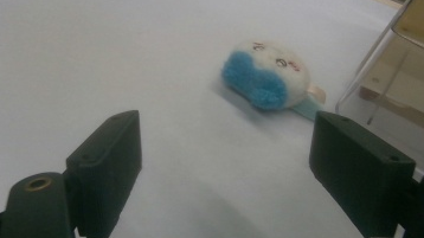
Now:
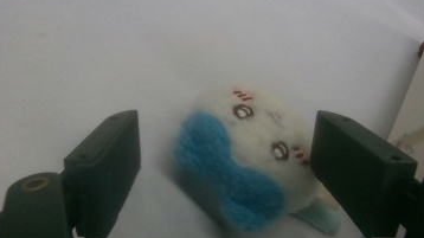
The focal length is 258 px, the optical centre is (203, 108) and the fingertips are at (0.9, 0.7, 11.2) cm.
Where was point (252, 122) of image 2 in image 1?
[264, 50]
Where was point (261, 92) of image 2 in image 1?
[268, 42]
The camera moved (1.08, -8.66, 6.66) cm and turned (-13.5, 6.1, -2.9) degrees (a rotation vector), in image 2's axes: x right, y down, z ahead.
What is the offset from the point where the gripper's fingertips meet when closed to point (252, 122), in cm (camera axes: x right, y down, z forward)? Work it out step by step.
Same point in image 1: (264, 50)
Lens distortion: small
With the camera's turn undone = (264, 50) rotated by (13.5, -6.1, 2.9) degrees = (244, -14)
Disparity in y = -14 - 122 = -136 px
Pixels from centre = -14 - 108 = -122 px
Depth = (focal length × move down - pixels from centre × move ahead) / disparity = (258 × (-8.66) - (-122) × 6.66) / (-136) = (-2234.28 - (-812.52)) / (-136) = -1421.76 / (-136) = 10.5 cm
Right of the camera = (x - centre x) × depth / focal length = (252 - 203) × 10.5 / 258 = 2.0 cm
Down from the camera = (y - centre y) × depth / focal length = (122 - 108) × 10.5 / 258 = 0.6 cm
From the fingertips = (right, down, depth) - fingertips = (2.0, 0.6, 10.5) - (0.9, 0.7, 11.2) = (1.1, -0.1, -0.7) cm
Between the fingers? yes
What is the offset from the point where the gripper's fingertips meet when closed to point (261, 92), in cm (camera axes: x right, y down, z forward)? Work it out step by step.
Same point in image 1: (268, 42)
Lens distortion: small
With the camera's turn undone = (268, 42) rotated by (13.5, -6.1, 2.9) degrees = (249, -23)
Disparity in y = -23 - 92 = -115 px
Pixels from centre = -23 - 108 = -131 px
Depth = (focal length × move down - pixels from centre × move ahead) / disparity = (258 × (-8.66) - (-131) × 6.66) / (-115) = (-2234.28 - (-872.46)) / (-115) = -1361.82 / (-115) = 11.8 cm
Right of the camera = (x - centre x) × depth / focal length = (261 - 203) × 11.8 / 258 = 2.7 cm
Down from the camera = (y - centre y) × depth / focal length = (92 - 108) × 11.8 / 258 = -0.7 cm
From the fingertips = (right, down, depth) - fingertips = (2.7, -0.7, 11.8) - (0.9, 0.7, 11.2) = (1.8, -1.4, 0.6) cm
Between the fingers? maybe
